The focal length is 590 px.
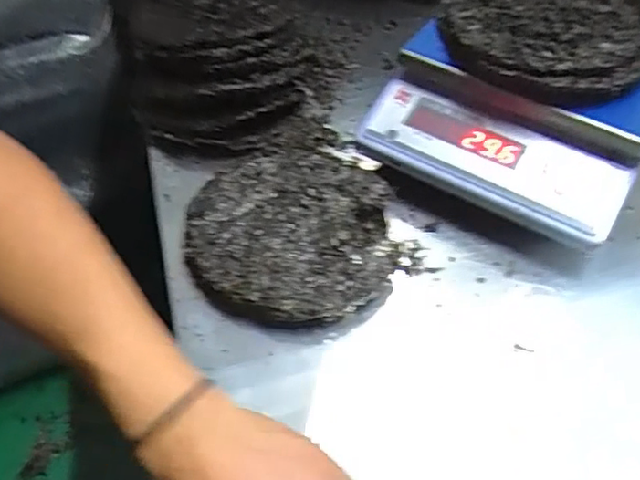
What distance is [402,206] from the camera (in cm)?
62.9

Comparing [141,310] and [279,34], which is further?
[279,34]

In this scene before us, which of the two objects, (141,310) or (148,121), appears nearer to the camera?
(141,310)

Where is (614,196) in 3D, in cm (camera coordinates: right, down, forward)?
(28.9, -4.3, 56.6)

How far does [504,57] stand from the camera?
23.29 inches

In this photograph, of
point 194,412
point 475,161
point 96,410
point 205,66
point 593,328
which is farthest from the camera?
point 96,410

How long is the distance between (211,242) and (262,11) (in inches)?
12.46

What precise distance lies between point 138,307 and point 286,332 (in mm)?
205

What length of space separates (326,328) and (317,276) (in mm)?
48

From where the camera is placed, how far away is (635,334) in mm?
524

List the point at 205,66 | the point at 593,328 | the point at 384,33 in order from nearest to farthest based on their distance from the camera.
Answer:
1. the point at 593,328
2. the point at 205,66
3. the point at 384,33

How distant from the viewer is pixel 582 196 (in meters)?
0.577

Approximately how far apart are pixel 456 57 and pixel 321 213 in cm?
21.8

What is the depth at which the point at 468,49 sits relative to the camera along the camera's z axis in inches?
23.73

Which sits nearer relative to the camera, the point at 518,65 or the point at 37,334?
the point at 37,334

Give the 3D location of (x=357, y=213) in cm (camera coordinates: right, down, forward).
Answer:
(3.9, -2.7, 60.3)

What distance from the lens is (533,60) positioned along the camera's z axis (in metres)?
0.580

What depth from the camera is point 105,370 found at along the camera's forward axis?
343 millimetres

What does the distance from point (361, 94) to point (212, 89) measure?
0.202 m

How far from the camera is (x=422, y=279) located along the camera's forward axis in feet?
1.913

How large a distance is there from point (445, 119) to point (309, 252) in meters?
0.214

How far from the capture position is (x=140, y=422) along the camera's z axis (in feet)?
1.118

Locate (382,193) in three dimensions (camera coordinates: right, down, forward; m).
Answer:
(0.067, -0.050, 0.619)
